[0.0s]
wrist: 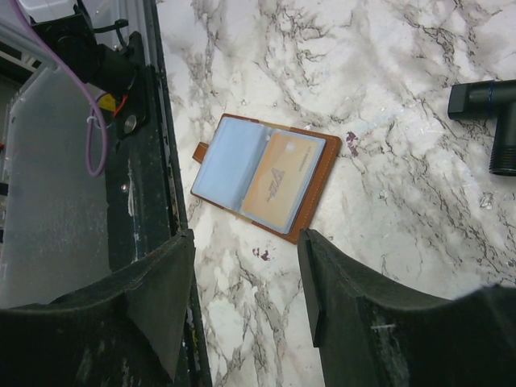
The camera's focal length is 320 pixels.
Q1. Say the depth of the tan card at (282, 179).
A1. 30.2 cm

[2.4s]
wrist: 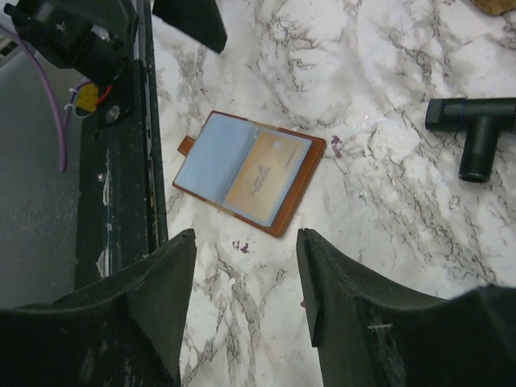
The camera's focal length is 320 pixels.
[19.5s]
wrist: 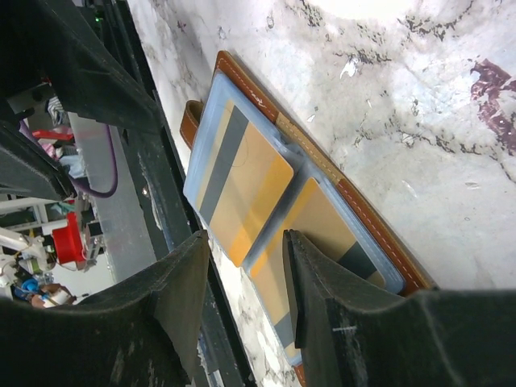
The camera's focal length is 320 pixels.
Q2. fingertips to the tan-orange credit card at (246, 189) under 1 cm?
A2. No

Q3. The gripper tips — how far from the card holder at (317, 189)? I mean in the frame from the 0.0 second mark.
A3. 14.7 cm

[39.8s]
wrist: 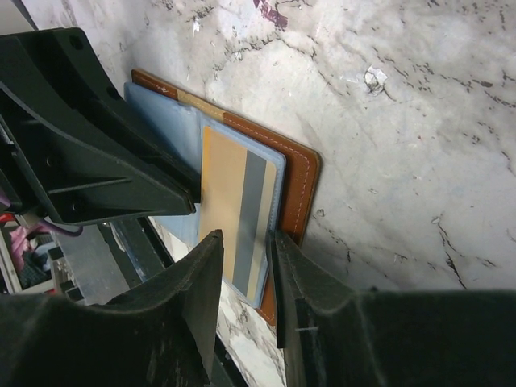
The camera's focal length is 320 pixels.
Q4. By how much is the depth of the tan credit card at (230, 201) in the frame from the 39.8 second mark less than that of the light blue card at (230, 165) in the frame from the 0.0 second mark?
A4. 17.3 cm

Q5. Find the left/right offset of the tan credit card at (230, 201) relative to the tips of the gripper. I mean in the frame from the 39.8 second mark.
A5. 1.0 cm left

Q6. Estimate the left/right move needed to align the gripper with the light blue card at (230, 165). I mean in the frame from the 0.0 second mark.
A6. 2.6 cm left

